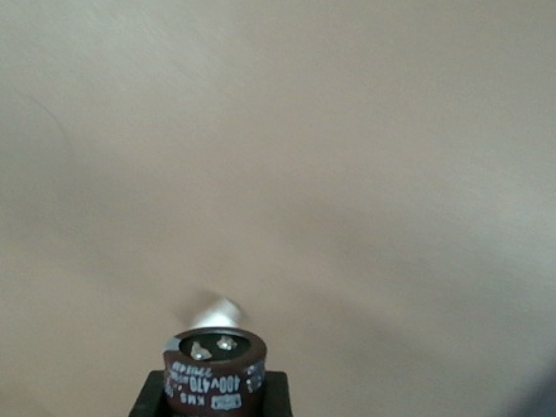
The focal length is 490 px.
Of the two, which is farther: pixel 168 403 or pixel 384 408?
pixel 384 408

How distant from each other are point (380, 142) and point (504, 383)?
0.561ft

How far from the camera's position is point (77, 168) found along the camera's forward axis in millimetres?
287

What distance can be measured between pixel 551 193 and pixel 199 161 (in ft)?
0.670

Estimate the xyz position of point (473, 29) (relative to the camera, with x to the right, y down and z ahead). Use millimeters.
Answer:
(105, -97, 276)

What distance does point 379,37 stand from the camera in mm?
276

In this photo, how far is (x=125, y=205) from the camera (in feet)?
0.954

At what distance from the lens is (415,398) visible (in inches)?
12.25

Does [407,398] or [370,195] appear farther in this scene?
[407,398]

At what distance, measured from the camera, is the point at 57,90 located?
0.919 feet

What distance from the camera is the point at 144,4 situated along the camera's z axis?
10.74 inches

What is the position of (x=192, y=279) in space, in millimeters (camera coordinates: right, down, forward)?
(-53, 44, 298)

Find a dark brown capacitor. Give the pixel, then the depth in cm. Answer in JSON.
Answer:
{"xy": [212, 410], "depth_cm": 12.7}

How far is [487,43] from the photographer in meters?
0.277

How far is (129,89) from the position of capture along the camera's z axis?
0.919 ft

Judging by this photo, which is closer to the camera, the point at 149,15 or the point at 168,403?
the point at 168,403

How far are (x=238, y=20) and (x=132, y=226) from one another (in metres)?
0.134

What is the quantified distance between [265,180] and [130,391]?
0.540ft
